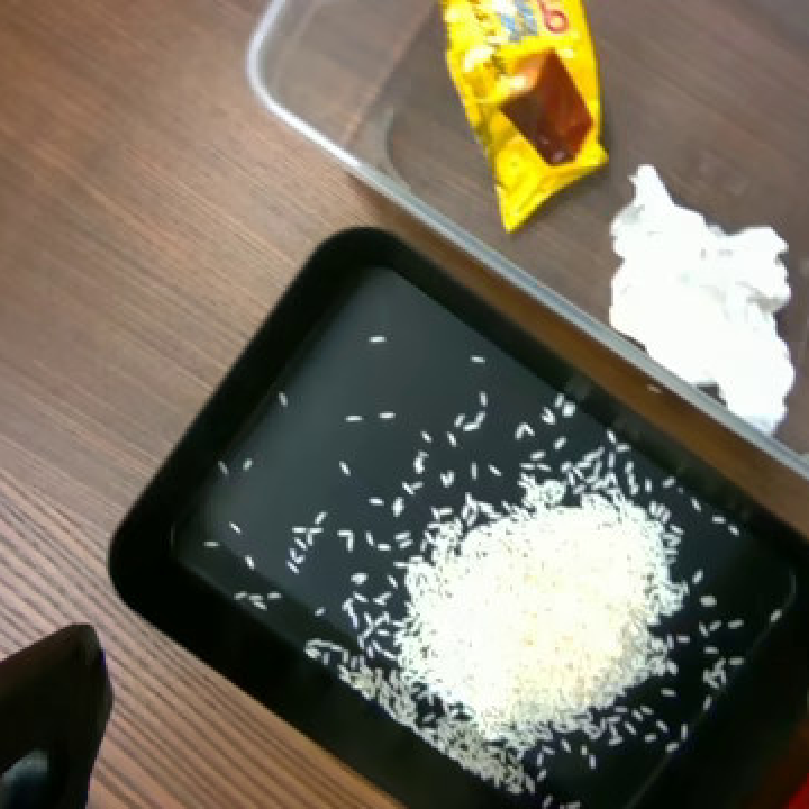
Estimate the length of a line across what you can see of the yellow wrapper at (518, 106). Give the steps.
Actual span ≈ 5.3 cm
Endpoints: (468, 117), (598, 91)
Span in pixels = √((598 - 468)² + (117 - 91)²) = 133 px
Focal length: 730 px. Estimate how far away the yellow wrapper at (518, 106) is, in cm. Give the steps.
Distance from the camera = focal length × actual span / span in pixels = 730 × 5.3 / 133 = 29.1 cm
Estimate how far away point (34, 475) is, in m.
0.338
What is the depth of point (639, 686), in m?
0.334
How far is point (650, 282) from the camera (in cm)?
30.1
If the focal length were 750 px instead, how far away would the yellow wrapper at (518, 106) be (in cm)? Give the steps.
Distance from the camera = focal length × actual span / span in pixels = 750 × 5.3 / 133 = 29.9 cm
